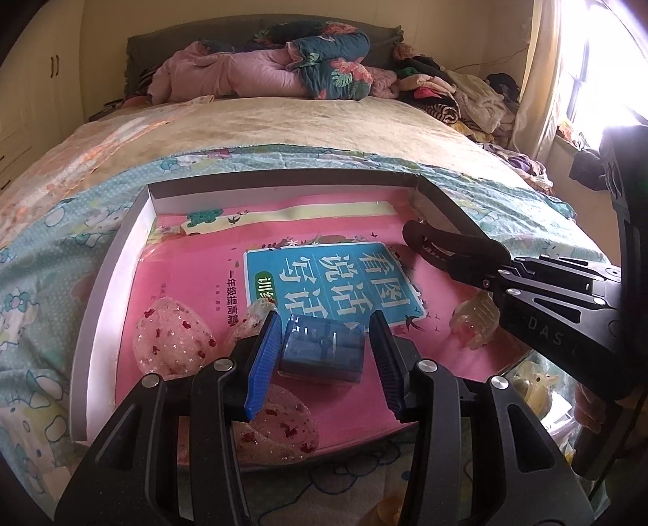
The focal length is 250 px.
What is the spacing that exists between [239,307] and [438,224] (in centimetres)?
21.2

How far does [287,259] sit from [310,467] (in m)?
0.141

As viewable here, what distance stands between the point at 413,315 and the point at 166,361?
0.513 feet

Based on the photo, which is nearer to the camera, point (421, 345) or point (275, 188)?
point (421, 345)

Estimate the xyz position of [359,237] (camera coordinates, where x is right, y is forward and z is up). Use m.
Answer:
(0.032, 0.221, 0.022)

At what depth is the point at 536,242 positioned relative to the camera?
9.60 inches

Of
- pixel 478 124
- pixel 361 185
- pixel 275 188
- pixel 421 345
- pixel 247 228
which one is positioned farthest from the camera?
pixel 478 124

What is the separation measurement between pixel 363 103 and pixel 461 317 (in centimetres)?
109.5

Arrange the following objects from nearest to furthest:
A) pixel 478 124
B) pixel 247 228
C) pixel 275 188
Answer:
pixel 247 228, pixel 275 188, pixel 478 124

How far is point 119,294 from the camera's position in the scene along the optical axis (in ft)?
0.425

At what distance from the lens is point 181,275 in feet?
0.543

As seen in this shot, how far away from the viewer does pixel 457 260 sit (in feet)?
0.499

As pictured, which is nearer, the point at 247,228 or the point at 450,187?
the point at 247,228

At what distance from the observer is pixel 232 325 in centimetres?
14.5

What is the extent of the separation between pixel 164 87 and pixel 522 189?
1565 millimetres

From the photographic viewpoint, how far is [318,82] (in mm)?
855

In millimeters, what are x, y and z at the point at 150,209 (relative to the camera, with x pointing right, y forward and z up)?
(-167, 195, 51)

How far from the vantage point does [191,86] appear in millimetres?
828

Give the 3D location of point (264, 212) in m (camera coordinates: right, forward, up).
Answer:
(-0.057, 0.233, 0.048)

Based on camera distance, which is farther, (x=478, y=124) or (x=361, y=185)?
(x=478, y=124)

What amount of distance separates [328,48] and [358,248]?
1.139 metres

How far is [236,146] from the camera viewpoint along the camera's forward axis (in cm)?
35.8

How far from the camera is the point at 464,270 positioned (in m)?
0.147
